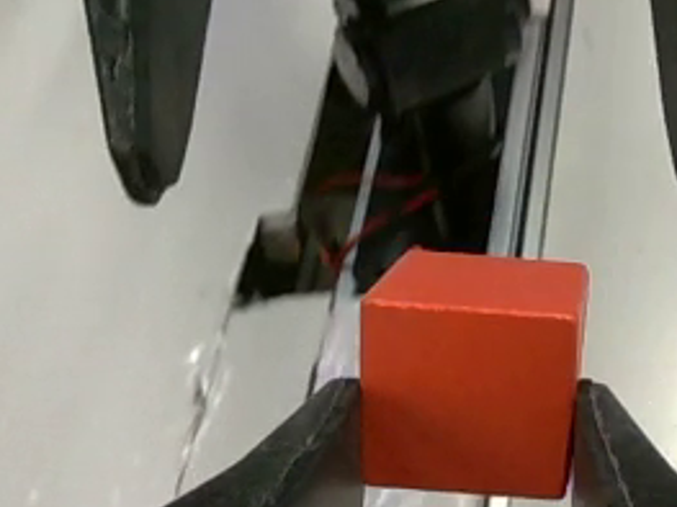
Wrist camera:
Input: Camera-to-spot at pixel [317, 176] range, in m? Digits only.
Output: 0.584
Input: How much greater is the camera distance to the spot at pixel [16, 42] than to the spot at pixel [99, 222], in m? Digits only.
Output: 0.096
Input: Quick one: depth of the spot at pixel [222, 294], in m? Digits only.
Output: 0.556
